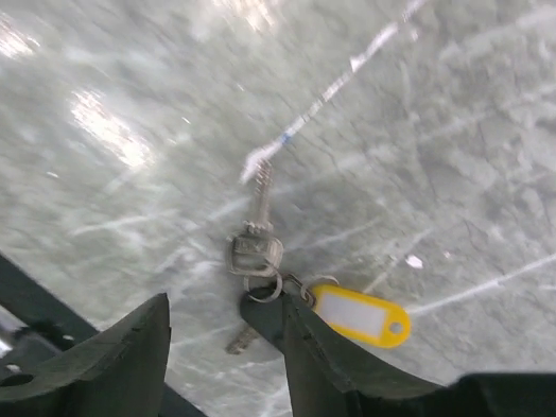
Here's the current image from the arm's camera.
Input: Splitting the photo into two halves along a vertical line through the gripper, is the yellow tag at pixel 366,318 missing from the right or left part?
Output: Left.
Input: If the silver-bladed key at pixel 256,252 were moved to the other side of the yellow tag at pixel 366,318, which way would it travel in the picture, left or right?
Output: Right.
